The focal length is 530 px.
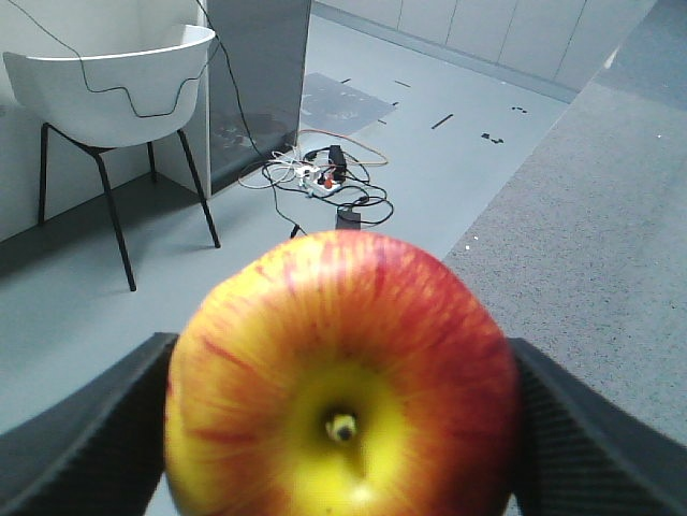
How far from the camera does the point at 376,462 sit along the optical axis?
9.3 cm

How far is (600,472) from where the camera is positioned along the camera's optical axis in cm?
7.6

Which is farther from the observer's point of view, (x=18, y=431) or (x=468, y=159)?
(x=468, y=159)

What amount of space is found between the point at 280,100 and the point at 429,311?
235.1cm

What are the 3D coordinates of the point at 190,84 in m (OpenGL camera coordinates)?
(-0.454, 0.472, -1.593)

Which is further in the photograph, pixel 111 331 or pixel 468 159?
pixel 468 159

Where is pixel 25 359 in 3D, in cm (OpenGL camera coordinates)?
(-89.5, -33.2, -151.0)

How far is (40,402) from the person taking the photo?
141.8 cm

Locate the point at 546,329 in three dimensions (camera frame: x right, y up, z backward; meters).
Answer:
(0.264, -0.113, -0.687)

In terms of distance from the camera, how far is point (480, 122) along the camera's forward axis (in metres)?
3.149

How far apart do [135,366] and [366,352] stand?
0.045m

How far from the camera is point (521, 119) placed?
326.0cm

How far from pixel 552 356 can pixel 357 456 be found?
0.587 m

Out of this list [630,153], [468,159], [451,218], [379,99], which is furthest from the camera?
[379,99]

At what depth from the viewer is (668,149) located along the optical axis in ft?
3.846

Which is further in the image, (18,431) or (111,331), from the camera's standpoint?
(111,331)

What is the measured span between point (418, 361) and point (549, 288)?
71.2 cm

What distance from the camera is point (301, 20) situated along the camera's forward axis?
7.160 feet

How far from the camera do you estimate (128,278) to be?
175.3 centimetres

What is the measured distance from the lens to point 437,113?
315.9 centimetres

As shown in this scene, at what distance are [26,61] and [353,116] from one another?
1.855 m

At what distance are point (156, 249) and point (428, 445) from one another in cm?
196.7

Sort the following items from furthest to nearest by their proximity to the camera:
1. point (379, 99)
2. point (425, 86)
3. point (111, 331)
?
point (425, 86) → point (379, 99) → point (111, 331)
